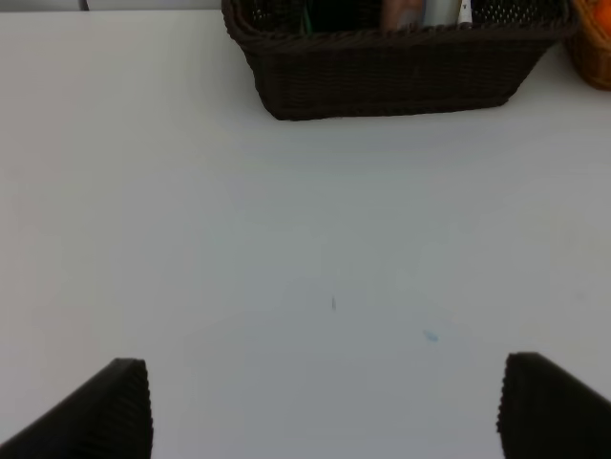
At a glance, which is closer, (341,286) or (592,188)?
(341,286)

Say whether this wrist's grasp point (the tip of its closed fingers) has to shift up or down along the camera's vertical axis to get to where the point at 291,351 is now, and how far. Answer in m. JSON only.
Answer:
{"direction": "down", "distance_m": 0.051}

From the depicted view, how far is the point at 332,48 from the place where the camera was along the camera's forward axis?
44.8 centimetres

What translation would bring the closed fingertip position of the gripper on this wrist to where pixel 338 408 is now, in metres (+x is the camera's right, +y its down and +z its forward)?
(0.015, 0.084, 0.256)

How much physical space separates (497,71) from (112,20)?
0.385 metres

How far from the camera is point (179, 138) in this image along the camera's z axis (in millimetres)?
511

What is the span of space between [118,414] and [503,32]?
447 millimetres

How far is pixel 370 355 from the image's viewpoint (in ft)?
1.321

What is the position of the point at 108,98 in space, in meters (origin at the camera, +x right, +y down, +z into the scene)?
(-0.185, -0.124, 0.535)

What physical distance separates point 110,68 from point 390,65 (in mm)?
270

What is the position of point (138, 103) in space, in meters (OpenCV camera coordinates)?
(-0.157, -0.119, 0.533)

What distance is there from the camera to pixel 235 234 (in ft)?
1.493

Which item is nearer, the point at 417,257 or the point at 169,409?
the point at 169,409

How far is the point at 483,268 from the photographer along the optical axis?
0.449 metres

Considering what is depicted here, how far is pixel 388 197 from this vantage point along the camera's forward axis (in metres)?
0.485

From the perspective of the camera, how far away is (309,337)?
0.408 metres

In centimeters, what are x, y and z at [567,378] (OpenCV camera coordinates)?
(4.7, 2.6, 10.7)

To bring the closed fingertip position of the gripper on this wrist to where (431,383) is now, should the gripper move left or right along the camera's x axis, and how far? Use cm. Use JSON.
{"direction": "right", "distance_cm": 7.8}

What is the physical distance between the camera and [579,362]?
0.407m

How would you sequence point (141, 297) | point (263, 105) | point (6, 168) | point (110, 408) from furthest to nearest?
point (263, 105), point (6, 168), point (141, 297), point (110, 408)

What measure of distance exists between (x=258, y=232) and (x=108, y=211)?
0.120 m

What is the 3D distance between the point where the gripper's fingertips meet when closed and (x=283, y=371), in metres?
0.277

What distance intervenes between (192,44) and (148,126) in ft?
0.390

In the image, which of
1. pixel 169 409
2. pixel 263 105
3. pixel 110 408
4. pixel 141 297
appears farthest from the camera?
pixel 263 105

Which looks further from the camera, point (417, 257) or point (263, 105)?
point (263, 105)

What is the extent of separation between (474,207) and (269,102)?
200 mm

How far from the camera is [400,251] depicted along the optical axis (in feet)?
1.491
